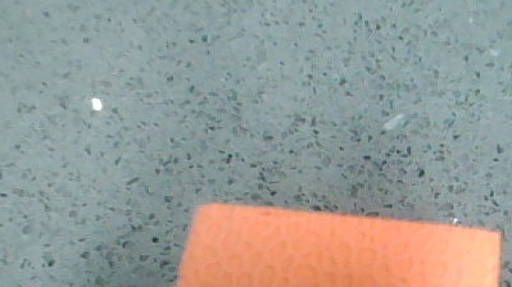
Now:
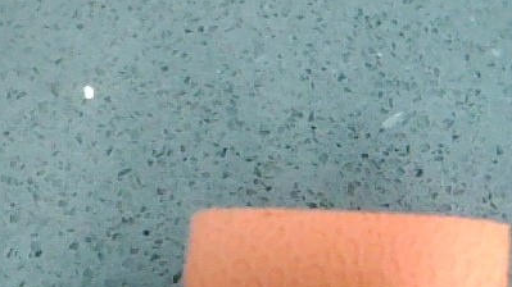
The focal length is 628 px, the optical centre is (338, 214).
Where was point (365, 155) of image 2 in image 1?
[367, 157]
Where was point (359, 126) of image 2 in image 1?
[361, 129]
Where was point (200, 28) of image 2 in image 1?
[204, 38]
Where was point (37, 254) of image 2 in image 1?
[50, 264]
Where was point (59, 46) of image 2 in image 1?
[67, 60]
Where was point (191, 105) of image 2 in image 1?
[196, 114]
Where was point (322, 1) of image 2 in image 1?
[322, 8]
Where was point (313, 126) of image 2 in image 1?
[316, 130]
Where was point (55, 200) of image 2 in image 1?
[66, 210]
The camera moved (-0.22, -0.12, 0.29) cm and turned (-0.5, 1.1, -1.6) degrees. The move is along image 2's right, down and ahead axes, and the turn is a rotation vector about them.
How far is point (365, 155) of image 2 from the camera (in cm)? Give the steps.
Same point in image 1: (367, 157)
Lens distortion: small
Without the rotation = (367, 157) rotated by (0.5, -1.1, 1.6) degrees = (357, 152)
Parallax in x = 357 − 365 = -8 px, too small to triangulate
Depth ≈ 18.9 cm
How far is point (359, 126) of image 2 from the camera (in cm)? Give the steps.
Same point in image 1: (361, 129)
Lens distortion: small
Without the rotation = (361, 129) rotated by (0.5, -1.1, 1.6) degrees = (351, 124)
Parallax in x = 351 − 359 = -8 px, too small to triangulate
Depth ≈ 19.3 cm
